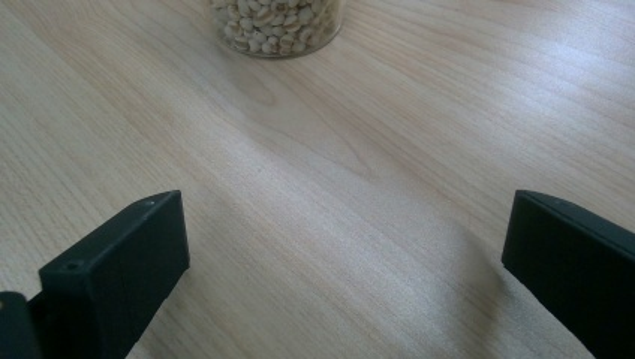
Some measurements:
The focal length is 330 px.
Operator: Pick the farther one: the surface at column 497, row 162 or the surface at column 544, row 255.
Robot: the surface at column 497, row 162
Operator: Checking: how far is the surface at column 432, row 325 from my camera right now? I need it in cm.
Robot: roughly 10.4 cm
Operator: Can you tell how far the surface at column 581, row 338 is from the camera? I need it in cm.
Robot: roughly 6.9 cm
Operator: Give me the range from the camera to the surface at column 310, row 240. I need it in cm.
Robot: roughly 11.7 cm
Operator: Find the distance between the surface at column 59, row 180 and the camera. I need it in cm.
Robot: roughly 12.8 cm
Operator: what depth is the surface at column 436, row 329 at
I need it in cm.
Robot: roughly 10.3 cm
